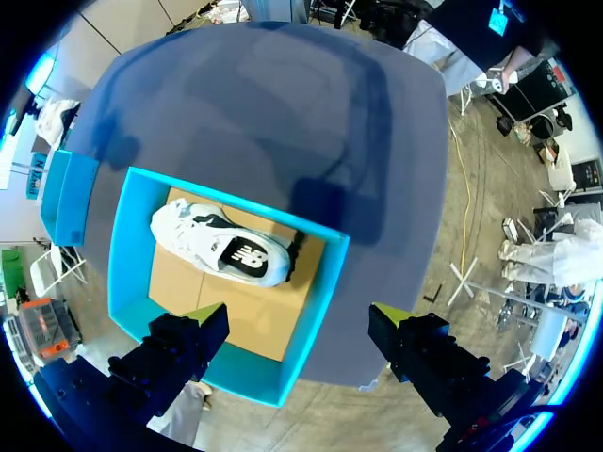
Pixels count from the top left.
- Depth reading at point (320, 266) (inches)? Format: JSON
- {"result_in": 13.6}
- I'm checking: point (368, 229) further than 7 inches from the camera? Format: JSON
- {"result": true}
- am i right that point (214, 262) is further from camera than point (363, 236)
Format: JSON
- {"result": false}
- How far away does point (355, 322) sit from the point where this was shot (inches)? Format: JSON
- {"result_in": 14.6}
- Range to point (246, 189) (inches)? Format: JSON
- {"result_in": 14.7}
- What is the true 3D distance from point (214, 262) to point (355, 322) (inches)? Format: JSON
- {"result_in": 11.8}
